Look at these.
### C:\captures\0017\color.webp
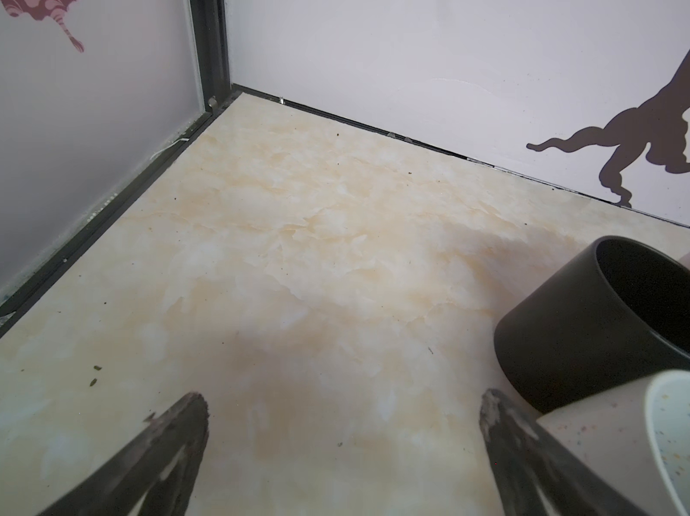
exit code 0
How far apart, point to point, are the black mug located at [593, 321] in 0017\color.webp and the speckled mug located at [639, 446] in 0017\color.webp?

Approximately 6.3cm.

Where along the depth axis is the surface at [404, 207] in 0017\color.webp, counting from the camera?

Approximately 31.2cm.

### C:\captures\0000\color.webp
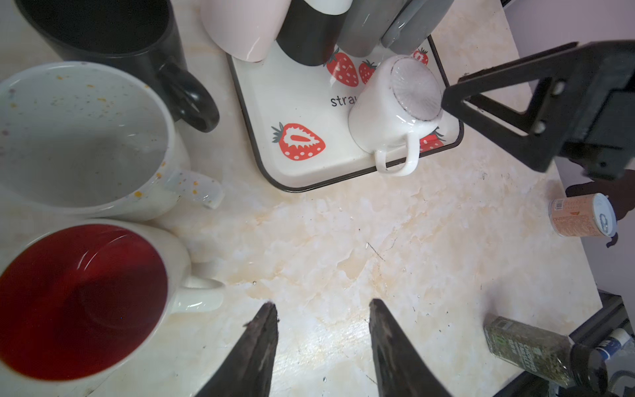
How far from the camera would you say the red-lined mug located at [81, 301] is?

Approximately 17.6cm.

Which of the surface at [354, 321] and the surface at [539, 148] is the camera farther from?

The surface at [354, 321].

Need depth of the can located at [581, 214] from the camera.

Approximately 41.3cm.

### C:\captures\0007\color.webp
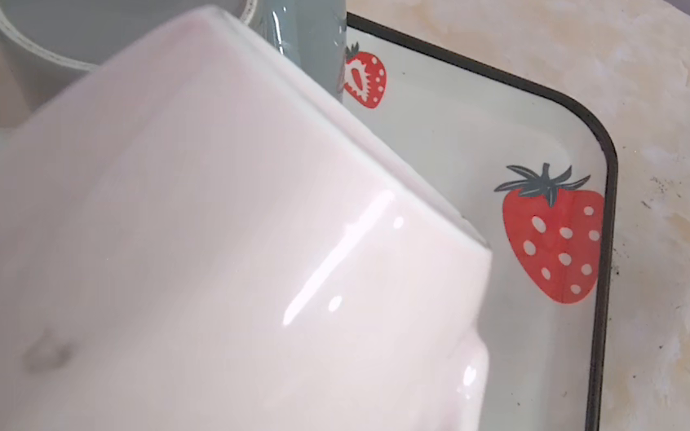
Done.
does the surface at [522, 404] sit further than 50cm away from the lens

No.

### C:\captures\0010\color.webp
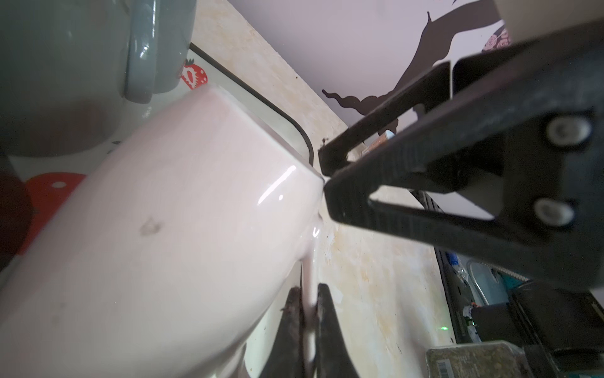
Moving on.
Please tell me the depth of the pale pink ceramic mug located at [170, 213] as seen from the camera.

Approximately 5.1cm.

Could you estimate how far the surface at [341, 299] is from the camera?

Approximately 20.7cm.

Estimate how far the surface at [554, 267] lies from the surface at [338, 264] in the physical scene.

Approximately 18.3cm.

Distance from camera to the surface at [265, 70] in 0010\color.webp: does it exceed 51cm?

No.

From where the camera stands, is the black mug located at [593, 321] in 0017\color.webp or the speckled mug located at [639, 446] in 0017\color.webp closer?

The speckled mug.

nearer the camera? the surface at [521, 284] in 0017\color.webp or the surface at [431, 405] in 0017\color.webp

The surface at [431, 405] in 0017\color.webp.

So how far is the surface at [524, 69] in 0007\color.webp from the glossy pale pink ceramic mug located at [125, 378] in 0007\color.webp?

Approximately 35.1cm.

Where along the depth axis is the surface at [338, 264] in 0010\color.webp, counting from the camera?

Approximately 23.0cm.

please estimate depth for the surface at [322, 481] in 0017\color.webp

Approximately 16.0cm.

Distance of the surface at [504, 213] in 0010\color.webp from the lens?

Approximately 7.3cm.

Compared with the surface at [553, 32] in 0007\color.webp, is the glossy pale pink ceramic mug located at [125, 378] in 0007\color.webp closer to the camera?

Yes.

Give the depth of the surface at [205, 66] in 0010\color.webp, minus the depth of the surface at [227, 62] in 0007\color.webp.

18.0cm.

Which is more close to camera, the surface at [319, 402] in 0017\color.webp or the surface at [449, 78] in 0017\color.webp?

The surface at [319, 402] in 0017\color.webp.

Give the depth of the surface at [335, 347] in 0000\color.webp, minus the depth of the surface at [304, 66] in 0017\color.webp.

-13.9cm.

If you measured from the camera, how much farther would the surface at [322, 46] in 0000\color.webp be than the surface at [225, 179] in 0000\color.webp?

Approximately 4.2cm.

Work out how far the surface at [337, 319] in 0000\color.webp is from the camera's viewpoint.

Approximately 25.9cm.

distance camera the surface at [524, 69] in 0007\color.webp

Approximately 35.9cm.

